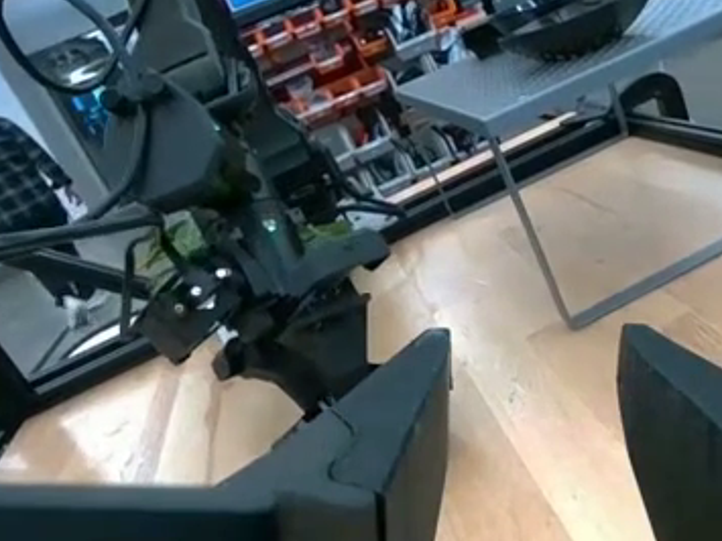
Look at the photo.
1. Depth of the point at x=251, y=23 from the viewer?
86.8 inches
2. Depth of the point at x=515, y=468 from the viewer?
13.5 inches
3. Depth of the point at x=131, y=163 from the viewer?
14.8 inches
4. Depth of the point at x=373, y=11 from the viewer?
86.6 inches
